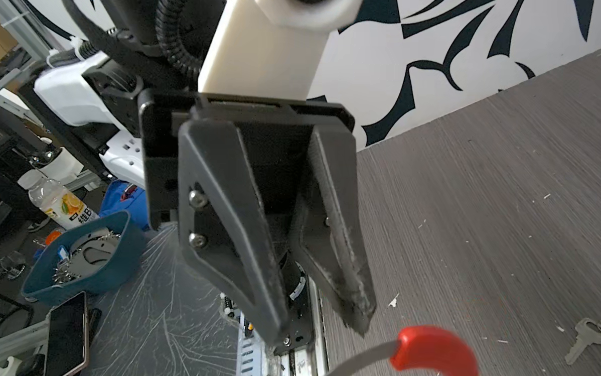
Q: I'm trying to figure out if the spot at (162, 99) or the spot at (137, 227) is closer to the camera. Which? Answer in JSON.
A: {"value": "spot at (162, 99)"}
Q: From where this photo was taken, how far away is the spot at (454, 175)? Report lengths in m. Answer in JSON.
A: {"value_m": 0.529}
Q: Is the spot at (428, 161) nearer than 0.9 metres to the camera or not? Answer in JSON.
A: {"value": true}
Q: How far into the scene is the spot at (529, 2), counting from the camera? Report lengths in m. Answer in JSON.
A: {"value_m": 0.604}
